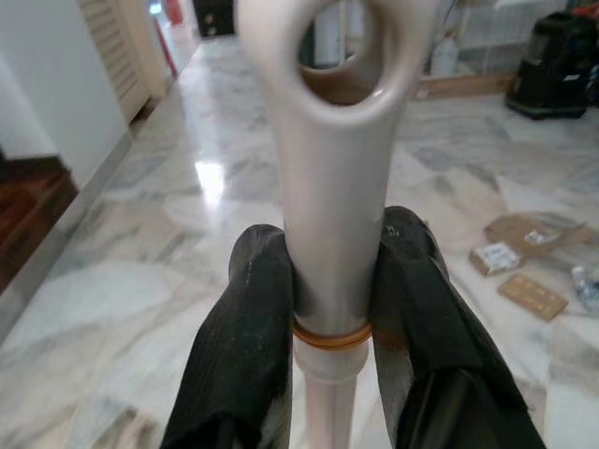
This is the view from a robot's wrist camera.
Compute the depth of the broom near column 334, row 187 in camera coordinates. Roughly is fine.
67 mm.
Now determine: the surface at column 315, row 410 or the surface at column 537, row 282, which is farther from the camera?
The surface at column 537, row 282.
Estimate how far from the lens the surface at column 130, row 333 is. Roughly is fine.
1003 mm.
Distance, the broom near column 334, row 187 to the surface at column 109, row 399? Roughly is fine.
1001 mm.
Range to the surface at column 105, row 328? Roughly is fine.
1022 mm.
